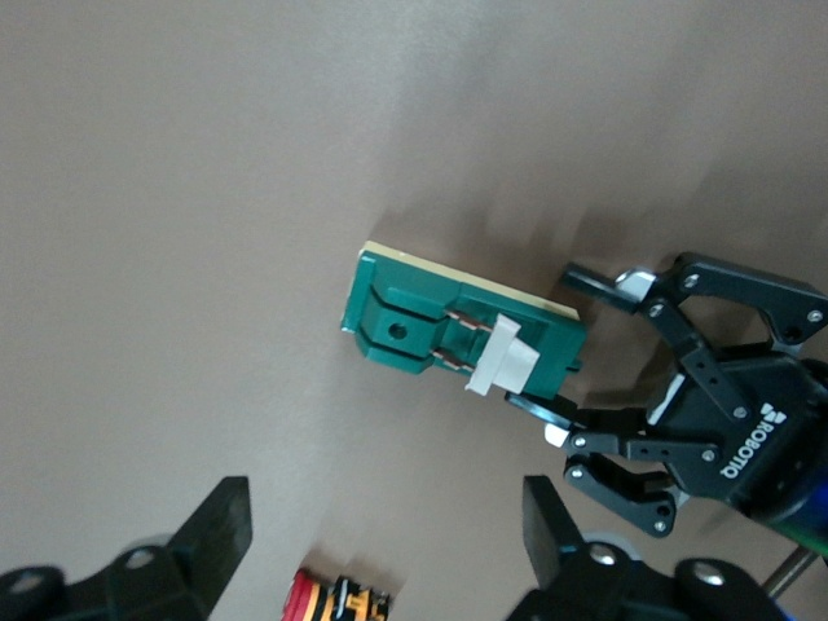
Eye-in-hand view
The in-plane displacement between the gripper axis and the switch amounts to 2.6cm right and 4.1cm up.
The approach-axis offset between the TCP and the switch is 8.6cm.
